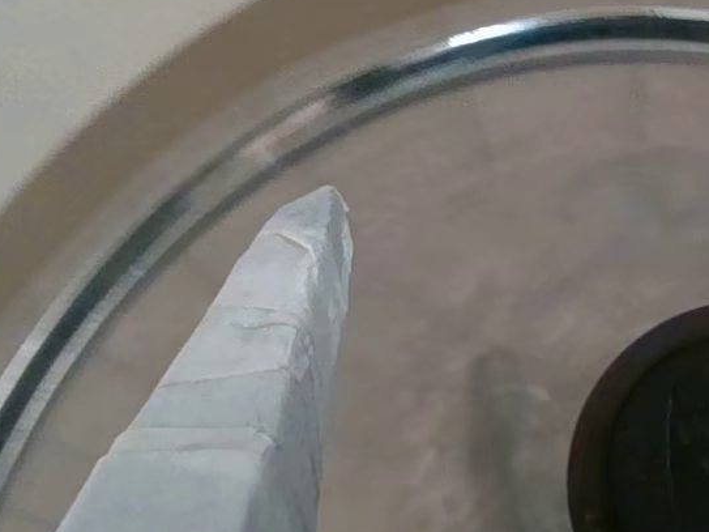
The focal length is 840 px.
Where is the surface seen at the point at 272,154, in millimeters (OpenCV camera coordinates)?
(-17, -25, 197)

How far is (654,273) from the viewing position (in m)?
0.153

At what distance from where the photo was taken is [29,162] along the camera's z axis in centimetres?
23.0

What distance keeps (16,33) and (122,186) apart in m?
0.081

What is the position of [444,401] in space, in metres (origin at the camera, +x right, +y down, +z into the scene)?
(0.017, 0.025, 0.159)

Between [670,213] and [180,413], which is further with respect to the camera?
[670,213]

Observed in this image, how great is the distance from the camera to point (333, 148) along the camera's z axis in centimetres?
19.4

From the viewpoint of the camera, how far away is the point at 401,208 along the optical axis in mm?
182

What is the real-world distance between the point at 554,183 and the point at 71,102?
13.2cm

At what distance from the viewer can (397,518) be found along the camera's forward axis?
152 mm

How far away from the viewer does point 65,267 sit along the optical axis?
19.7cm

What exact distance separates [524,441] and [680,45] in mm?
93

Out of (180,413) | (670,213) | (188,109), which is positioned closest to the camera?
(180,413)

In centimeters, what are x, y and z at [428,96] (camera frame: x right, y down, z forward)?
(1.7, -3.9, 19.2)

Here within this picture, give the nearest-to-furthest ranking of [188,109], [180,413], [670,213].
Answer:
[180,413] < [670,213] < [188,109]

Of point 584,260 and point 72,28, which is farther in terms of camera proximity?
point 72,28

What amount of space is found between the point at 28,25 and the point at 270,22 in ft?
0.260

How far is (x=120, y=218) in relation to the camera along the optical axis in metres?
0.197

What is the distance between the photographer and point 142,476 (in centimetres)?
7.8

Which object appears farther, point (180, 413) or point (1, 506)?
point (1, 506)

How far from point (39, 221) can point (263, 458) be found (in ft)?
0.483

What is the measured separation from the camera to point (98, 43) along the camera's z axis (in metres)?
0.241

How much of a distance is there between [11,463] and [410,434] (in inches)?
3.15
